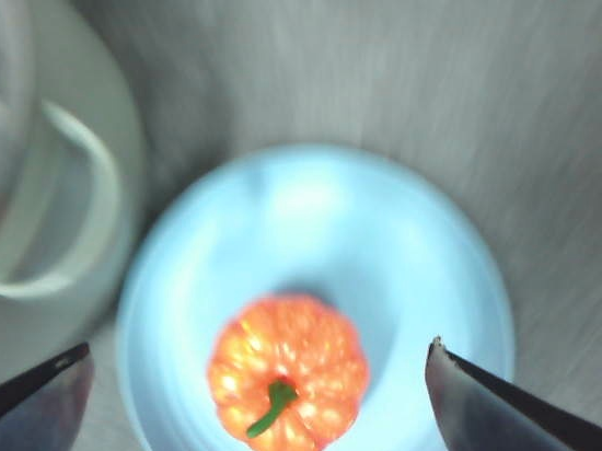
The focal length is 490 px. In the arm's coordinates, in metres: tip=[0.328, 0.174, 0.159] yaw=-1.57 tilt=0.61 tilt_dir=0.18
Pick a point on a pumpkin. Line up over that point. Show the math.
Pumpkin: at (286, 372)
Where the gripper would land: (282, 364)
Gap right in the image ≈ 0.001 m
Gap up in the image ≈ -0.003 m
Image right, in the arm's axes = (cos(yaw), sin(yaw)) = (cos(-1.57), sin(-1.57)) = (0.001, -1.000)
Image up, in the arm's axes = (-sin(yaw), cos(yaw)) = (1.000, 0.001)
Move = gap right * image right + gap up * image up = 0.001 * (0.001, -1.000) + (-0.003) * (1.000, 0.001) = (-0.003, -0.001) m
Target = tip + move = (0.328, 0.174) + (-0.003, -0.001) = (0.325, 0.173) m
Distance to move = sqrt((-0.003)^2 + (-0.001)^2) = 0.003 m
Lined up already (within 0.02 m)? 0.003 < 0.02, so yes
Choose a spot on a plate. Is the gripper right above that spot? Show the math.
Plate: at (339, 219)
Where the gripper would land: (282, 364)
Gap right in the image ≈ 0.029 m
Gap up in the image ≈ 0.083 m
Image right, in the arm's axes = (cos(yaw), sin(yaw)) = (cos(-1.57), sin(-1.57)) = (0.001, -1.000)
Image up, in the arm's axes = (-sin(yaw), cos(yaw)) = (1.000, 0.001)
Move = gap right * image right + gap up * image up = 0.029 * (0.001, -1.000) + 0.083 * (1.000, 0.001) = (0.083, -0.029) m
Target = tip + move = (0.328, 0.174) + (0.083, -0.029) = (0.411, 0.145) m
Distance to move = sqrt(0.083^2 + (-0.029)^2) = 0.088 m
Lined up (within 0.02 m)? 0.088 >= 0.02, so no
